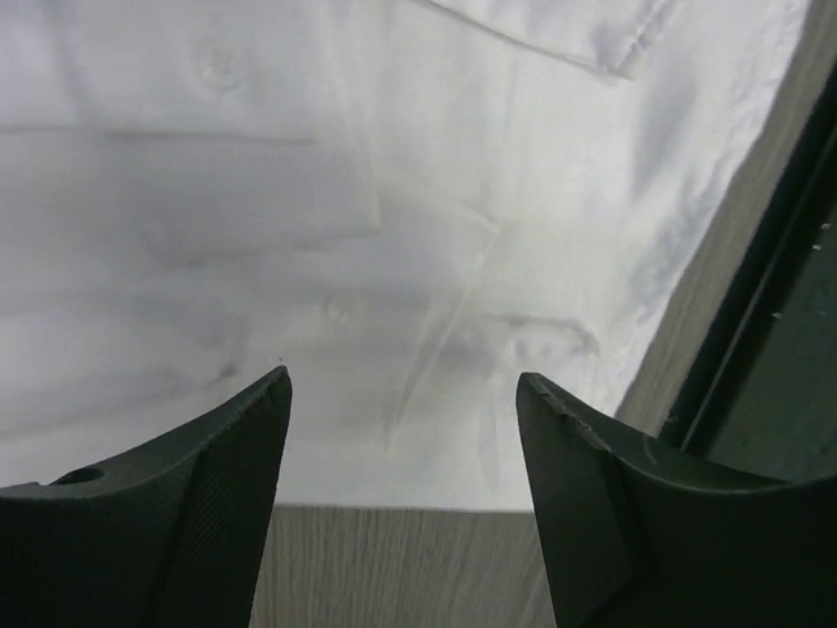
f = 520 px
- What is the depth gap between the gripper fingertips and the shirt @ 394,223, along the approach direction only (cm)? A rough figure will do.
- Close to 4 cm.
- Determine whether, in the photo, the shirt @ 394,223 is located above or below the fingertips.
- The shirt @ 394,223 appears above the fingertips in the photo.
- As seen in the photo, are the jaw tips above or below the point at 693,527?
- The jaw tips appear above the point at 693,527 in the photo.
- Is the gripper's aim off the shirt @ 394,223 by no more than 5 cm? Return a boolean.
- True
